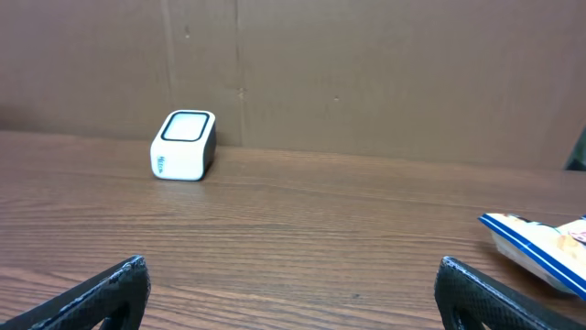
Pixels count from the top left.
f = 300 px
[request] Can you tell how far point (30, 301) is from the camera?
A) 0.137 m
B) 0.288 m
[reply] B) 0.288 m
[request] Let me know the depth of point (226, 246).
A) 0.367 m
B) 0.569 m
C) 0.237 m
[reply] A) 0.367 m
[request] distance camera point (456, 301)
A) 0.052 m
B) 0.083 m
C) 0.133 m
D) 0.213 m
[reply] B) 0.083 m
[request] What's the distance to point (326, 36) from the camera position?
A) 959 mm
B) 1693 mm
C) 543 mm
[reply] C) 543 mm
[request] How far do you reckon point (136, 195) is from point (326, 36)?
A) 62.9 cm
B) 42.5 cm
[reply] B) 42.5 cm
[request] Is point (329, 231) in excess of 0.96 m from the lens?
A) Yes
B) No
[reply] B) No
